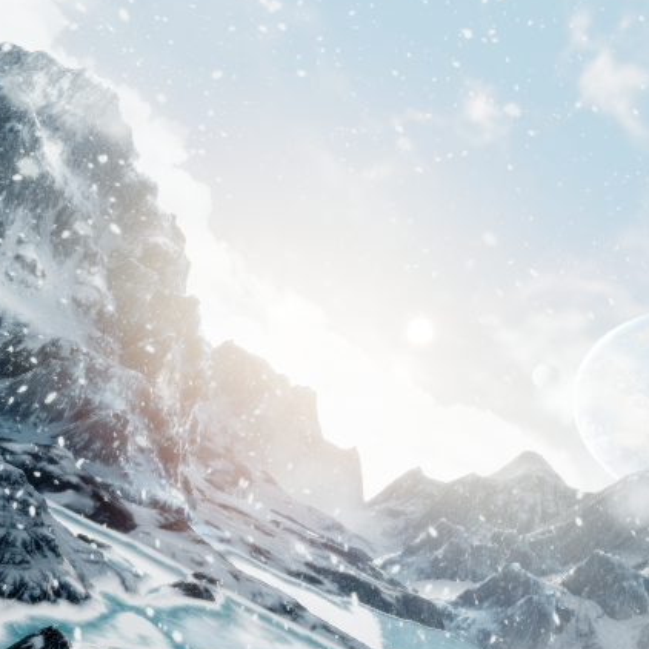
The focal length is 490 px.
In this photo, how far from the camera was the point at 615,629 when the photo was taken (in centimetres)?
3329

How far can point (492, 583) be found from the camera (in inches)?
1412

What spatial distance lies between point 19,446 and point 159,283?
91.2 feet

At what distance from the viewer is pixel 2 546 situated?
8.90 metres

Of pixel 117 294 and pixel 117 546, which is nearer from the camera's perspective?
pixel 117 546

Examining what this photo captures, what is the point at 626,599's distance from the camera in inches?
1387

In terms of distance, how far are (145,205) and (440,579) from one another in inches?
1820

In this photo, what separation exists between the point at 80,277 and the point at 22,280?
19.7 feet

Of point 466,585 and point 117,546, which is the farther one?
point 466,585

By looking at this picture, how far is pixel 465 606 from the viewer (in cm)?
3449

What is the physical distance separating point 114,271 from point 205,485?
19.7 metres

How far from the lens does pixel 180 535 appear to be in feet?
58.4

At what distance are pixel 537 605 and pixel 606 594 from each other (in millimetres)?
7647

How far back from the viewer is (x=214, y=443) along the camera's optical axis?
75.7 meters

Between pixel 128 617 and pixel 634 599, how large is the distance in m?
41.0

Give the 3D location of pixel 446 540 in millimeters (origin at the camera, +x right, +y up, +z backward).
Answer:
(12733, -22408, -48894)

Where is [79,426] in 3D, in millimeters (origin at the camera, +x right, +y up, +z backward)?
(-10751, -4616, -22415)

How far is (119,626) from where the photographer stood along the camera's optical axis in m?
9.39

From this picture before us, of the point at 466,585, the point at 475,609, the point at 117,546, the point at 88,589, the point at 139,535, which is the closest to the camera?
the point at 88,589

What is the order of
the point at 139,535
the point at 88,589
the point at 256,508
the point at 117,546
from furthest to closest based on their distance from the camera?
the point at 256,508 > the point at 139,535 > the point at 117,546 > the point at 88,589

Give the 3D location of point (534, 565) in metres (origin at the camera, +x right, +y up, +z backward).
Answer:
(22.04, -25.26, -48.76)

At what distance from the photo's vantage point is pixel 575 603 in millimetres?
35879

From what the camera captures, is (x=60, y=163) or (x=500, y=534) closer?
(x=60, y=163)
